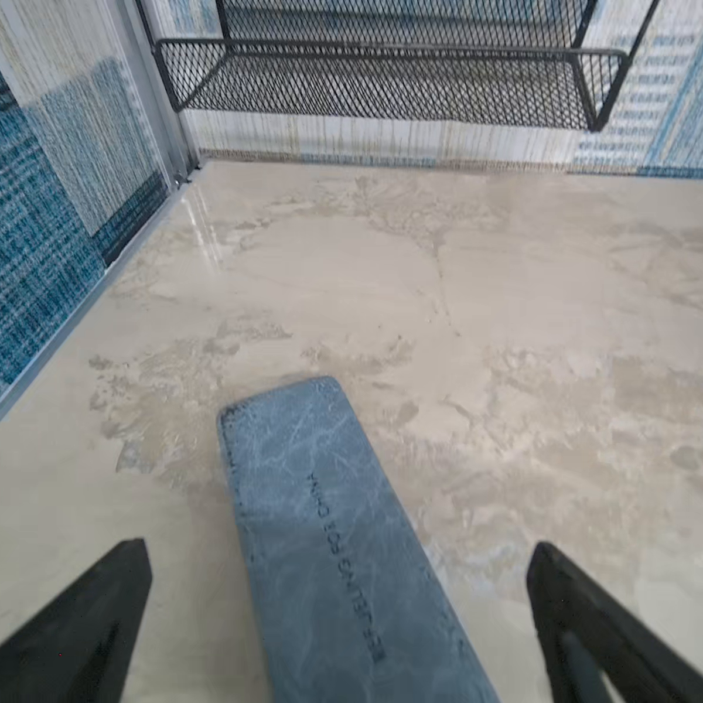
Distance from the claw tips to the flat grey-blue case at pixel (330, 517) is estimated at 6.7cm.
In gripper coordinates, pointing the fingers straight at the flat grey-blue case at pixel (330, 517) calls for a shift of 0.1cm to the left and 4.3cm down.
